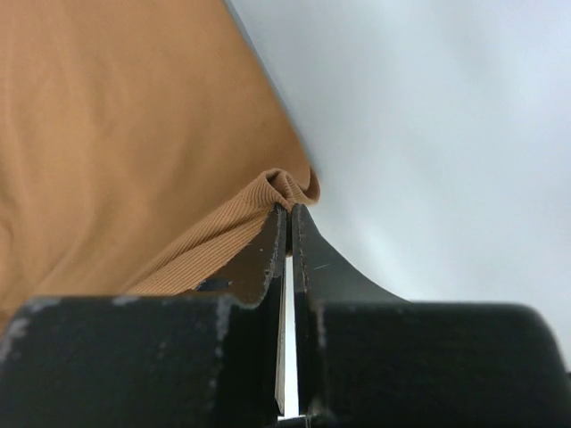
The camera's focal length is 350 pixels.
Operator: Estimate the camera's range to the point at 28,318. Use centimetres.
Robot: 3.5 cm.
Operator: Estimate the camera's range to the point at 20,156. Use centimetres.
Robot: 27.4 cm.
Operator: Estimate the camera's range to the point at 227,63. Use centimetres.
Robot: 22.4 cm.
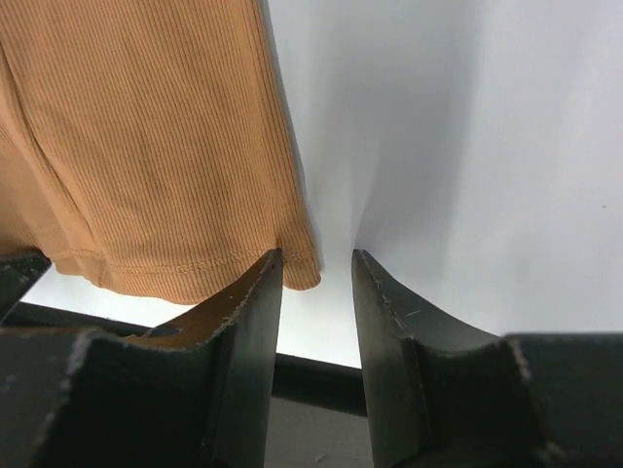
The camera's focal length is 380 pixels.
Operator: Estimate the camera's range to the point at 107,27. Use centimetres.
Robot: 13.3 cm.
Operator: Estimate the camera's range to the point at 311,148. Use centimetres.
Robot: 14.8 cm.
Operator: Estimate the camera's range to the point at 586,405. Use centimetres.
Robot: 3.0 cm.
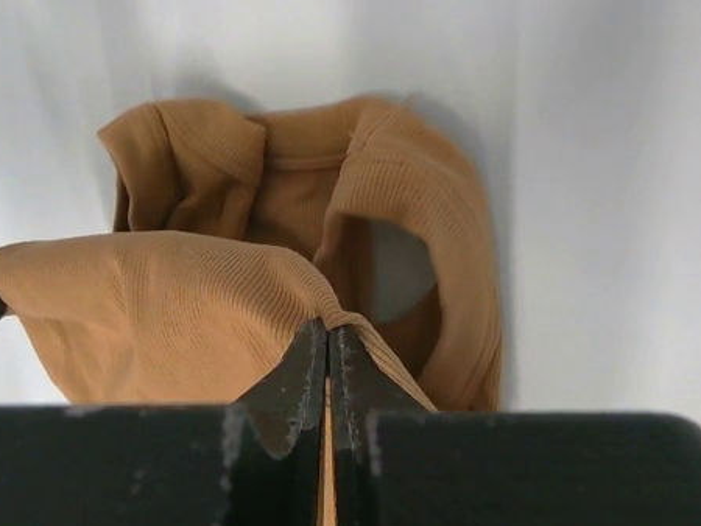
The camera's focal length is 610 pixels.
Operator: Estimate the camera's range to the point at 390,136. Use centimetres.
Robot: 21.3 cm.
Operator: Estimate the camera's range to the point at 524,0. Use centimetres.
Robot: 19.3 cm.
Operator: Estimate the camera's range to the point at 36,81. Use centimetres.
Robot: 32.7 cm.
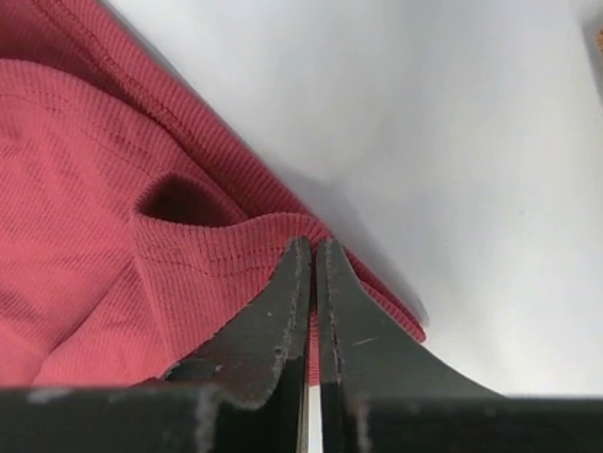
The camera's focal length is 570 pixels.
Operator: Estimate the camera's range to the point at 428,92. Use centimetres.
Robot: 14.6 cm.
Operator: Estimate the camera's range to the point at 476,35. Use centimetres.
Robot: 13.6 cm.
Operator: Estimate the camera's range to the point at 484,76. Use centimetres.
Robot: 13.9 cm.
